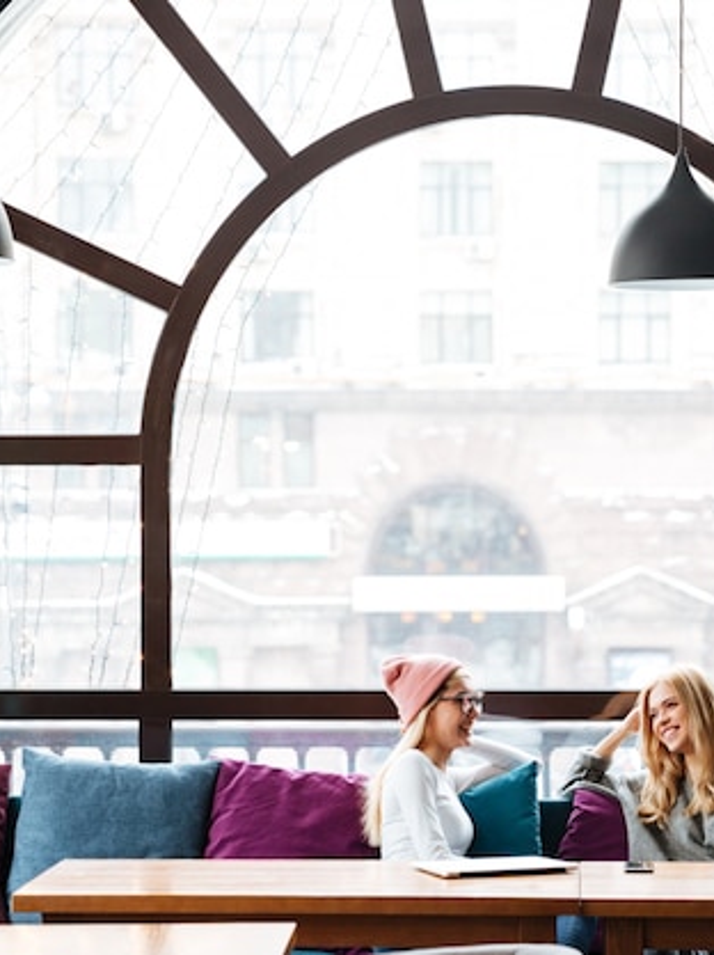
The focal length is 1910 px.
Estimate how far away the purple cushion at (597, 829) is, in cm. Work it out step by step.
Edges: (593, 789), (593, 861)
Actual size ≈ 21.0 cm
Size in the image = 861 - 789 = 72 px
Distance = focal length × actual size / size in the image = 1910 × 21.0 / 72 = 557.1 cm
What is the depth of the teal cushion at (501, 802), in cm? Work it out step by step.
Edges: (531, 760), (531, 855)
Actual size ≈ 27.7 cm
Size in the image = 855 - 760 = 95 px
Distance = focal length × actual size / size in the image = 1910 × 27.7 / 95 = 556.9 cm
